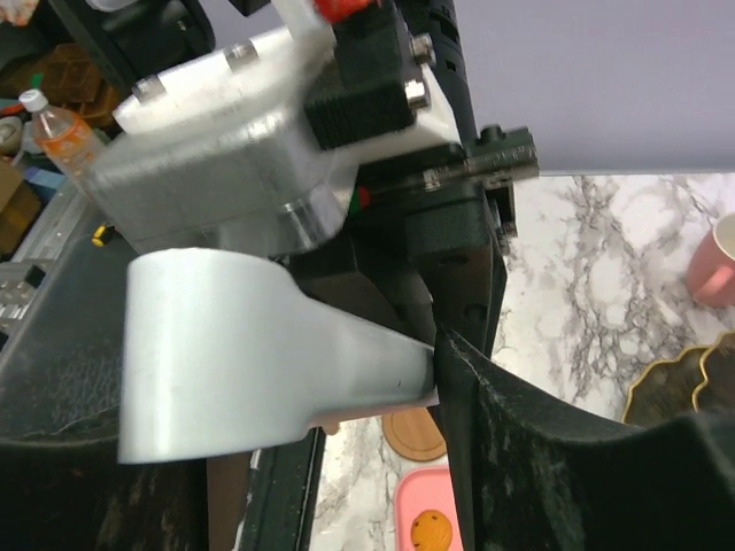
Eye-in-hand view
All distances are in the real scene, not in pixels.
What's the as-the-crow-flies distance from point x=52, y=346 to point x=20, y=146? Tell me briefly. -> Roughly 202.7 cm.
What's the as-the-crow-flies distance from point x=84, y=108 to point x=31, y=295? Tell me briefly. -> Roughly 169.1 cm.
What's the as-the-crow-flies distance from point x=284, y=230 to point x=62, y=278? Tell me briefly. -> Roughly 83.5 cm.
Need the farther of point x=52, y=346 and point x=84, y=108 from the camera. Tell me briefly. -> That's point x=84, y=108.
